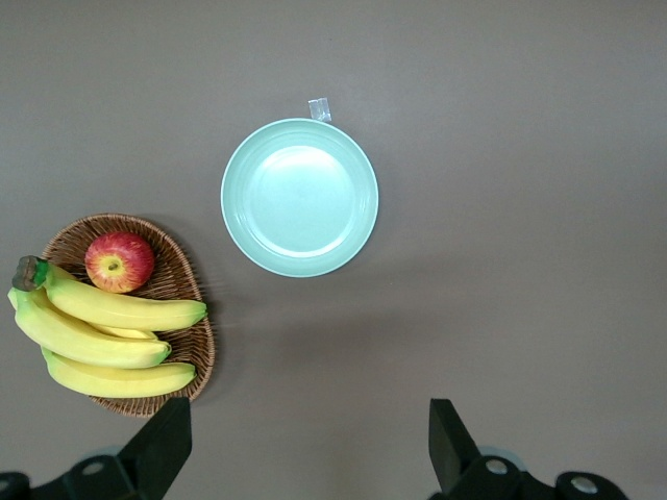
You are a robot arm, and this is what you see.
Question: Suppose the robot wants the red apple near (119, 257) to leave its view as fast as possible. Should it rotate the camera left or right?
[a] right
[b] left
Answer: [a] right

Question: Which side of the woven wicker basket near (172, 280) would you tap to send it toward the middle of the picture, right or left?
[a] right
[b] left
Answer: [b] left

Question: To tow the woven wicker basket near (172, 280) further from the centre of the photo, which side of it should the rope be tied to, right or left?
[a] left
[b] right
Answer: [a] left

